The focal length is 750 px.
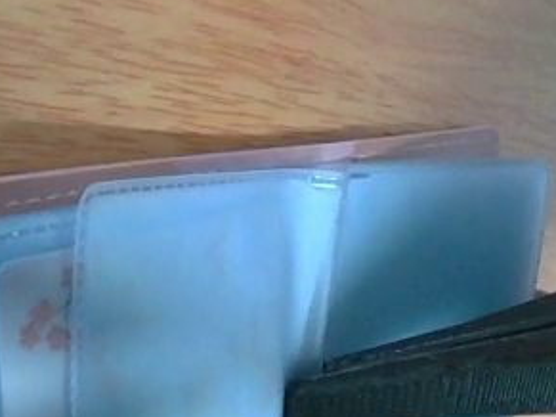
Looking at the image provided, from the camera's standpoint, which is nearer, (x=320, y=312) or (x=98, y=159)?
(x=98, y=159)

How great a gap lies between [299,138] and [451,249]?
0.046 m

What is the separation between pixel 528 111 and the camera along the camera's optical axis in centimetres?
20.2

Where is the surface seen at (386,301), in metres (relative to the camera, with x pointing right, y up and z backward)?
(0.021, -0.018, -0.146)

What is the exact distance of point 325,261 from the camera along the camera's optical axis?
132 mm

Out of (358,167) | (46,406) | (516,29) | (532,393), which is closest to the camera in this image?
(46,406)

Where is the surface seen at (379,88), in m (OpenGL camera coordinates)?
(0.019, 0.023, -0.151)

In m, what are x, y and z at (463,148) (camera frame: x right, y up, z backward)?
(0.042, 0.013, -0.179)

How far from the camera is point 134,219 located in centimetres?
9.9

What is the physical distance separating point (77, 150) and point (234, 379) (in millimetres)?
44

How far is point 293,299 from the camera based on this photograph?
4.97 inches

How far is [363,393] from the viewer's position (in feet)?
0.408

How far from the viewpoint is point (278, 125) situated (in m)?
0.130

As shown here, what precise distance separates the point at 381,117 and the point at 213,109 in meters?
0.046

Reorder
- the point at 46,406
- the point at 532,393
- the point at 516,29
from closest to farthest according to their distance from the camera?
1. the point at 46,406
2. the point at 532,393
3. the point at 516,29

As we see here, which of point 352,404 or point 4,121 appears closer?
point 4,121

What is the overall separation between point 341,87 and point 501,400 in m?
0.062

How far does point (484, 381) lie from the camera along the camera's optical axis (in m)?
0.118

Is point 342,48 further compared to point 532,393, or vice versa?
point 342,48

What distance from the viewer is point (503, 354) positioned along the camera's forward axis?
0.120 m

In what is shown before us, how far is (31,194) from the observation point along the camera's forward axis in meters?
0.095

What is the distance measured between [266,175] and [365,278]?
0.108 ft
